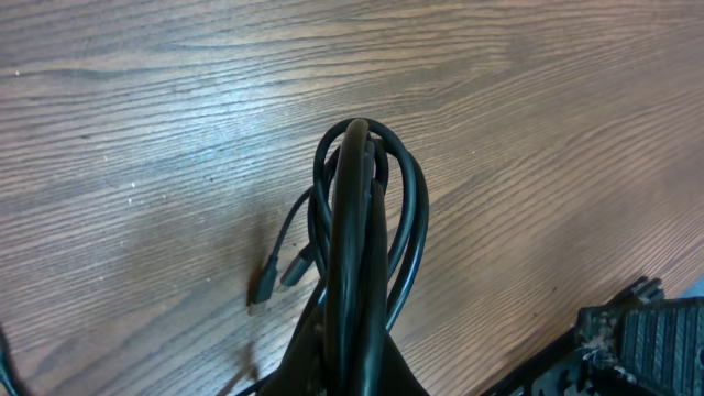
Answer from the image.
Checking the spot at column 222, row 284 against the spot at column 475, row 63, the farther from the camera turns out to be the spot at column 475, row 63.
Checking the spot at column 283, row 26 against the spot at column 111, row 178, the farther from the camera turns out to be the spot at column 283, row 26.
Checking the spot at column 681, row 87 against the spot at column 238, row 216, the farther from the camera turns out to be the spot at column 681, row 87.
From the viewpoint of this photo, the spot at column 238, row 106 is 0.260 meters away.
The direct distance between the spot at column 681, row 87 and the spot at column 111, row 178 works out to 0.688 meters.
